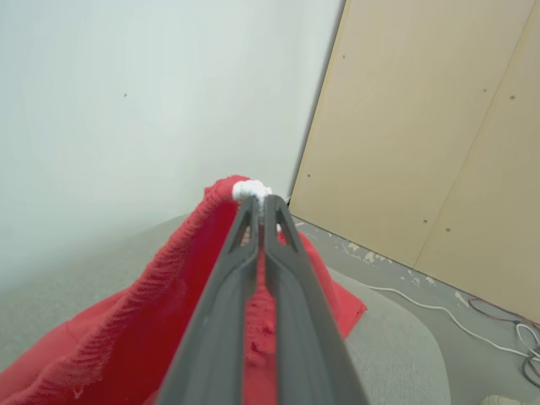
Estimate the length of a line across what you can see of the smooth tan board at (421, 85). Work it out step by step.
Actual size ≈ 54.8 cm
Endpoints: (334, 49), (485, 112)
Apparent size = √((485 - 334)² + (112 - 49)²) = 164 px
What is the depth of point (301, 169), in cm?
136.2
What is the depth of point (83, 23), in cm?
44.1
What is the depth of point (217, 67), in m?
0.713
